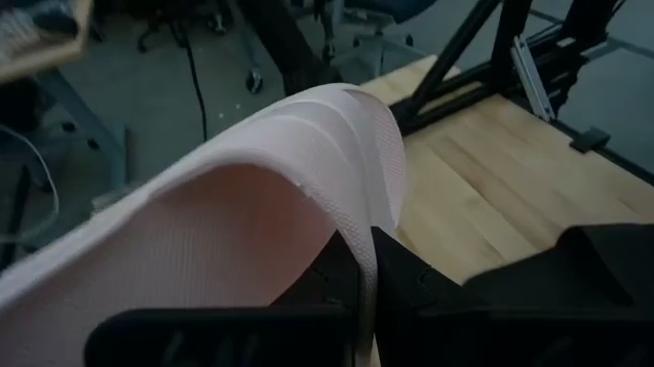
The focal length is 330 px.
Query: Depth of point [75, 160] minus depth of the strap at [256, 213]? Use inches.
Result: Around 82.8 inches deeper.
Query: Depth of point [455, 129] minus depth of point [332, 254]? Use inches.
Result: Around 19.8 inches deeper.
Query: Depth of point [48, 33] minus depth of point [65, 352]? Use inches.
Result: Around 53.4 inches deeper.
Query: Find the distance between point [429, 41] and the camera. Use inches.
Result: Roughly 91.9 inches from the viewpoint.
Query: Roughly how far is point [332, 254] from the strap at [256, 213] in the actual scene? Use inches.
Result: It's about 2.6 inches.
